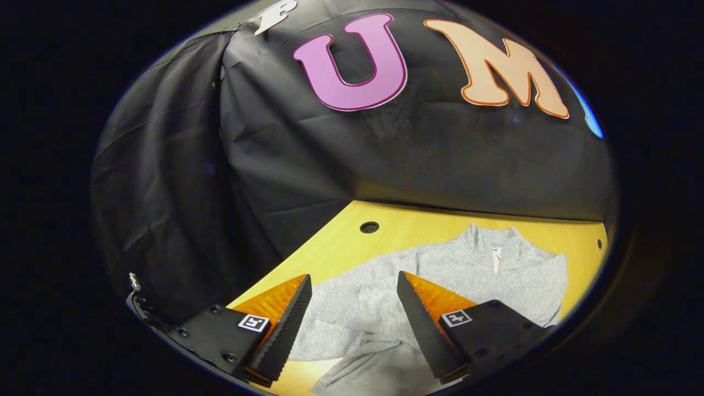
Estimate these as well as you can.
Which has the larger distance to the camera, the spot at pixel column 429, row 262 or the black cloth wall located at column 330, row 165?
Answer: The black cloth wall located at column 330, row 165.
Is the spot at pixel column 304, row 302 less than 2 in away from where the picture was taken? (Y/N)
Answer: N.
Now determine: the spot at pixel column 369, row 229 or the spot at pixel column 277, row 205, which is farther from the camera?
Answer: The spot at pixel column 277, row 205.
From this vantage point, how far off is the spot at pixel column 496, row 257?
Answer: 10.7 in.
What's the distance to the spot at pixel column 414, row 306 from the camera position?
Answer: 3.9 in.
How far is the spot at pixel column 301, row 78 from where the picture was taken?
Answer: 13.5 in.
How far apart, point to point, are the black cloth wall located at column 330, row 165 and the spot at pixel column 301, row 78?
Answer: 12.0 in.
